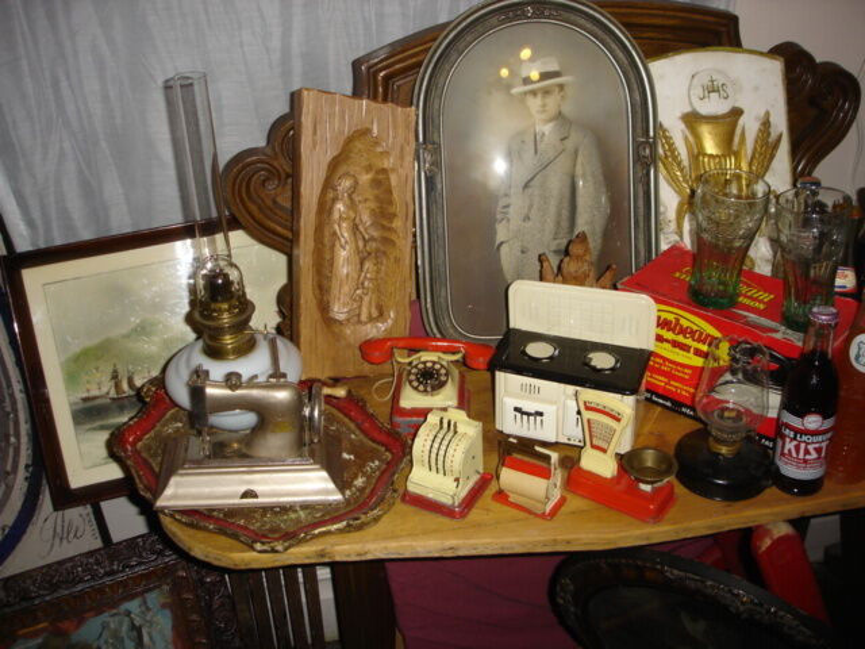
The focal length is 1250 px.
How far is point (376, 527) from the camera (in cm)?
147.9
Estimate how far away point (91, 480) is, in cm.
177.1
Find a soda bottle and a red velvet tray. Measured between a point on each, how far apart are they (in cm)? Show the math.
Soda bottle: at (807, 410), depth ≈ 146.7 cm
Red velvet tray: at (276, 522), depth ≈ 146.9 cm
Difference in the image plane ≈ 63.7 cm
Depth difference = 146.9 - 146.7 = 0.2 cm
Straight-line distance = sqrt(difference in the image plane^2 + depth difference^2) = sqrt(63.7^2 + 0.2^2) = 63.7 cm
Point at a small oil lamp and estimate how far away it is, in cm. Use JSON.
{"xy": [214, 267], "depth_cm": 159.3}
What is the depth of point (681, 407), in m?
1.627
